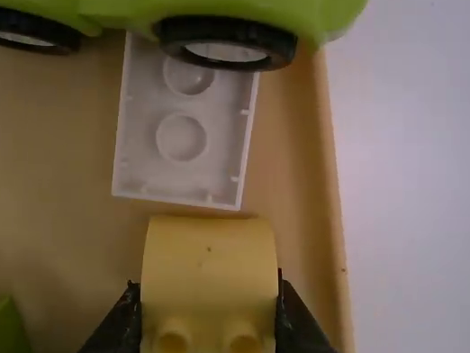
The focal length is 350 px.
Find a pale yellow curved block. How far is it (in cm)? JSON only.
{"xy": [209, 294], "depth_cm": 8.0}
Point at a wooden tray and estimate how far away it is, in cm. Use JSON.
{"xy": [9, 210], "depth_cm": 10.4}
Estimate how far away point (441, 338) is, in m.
0.111
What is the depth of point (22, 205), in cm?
10.4
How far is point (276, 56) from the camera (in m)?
0.067
